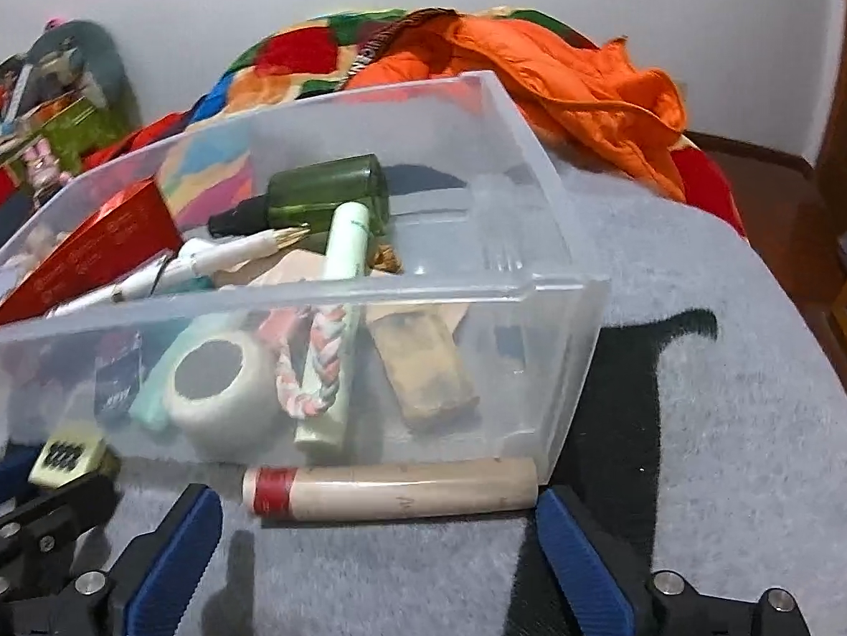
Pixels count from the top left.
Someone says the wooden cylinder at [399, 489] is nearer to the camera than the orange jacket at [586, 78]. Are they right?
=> yes
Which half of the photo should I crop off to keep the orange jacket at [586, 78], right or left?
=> left
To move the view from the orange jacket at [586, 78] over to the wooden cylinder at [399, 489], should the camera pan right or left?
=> left
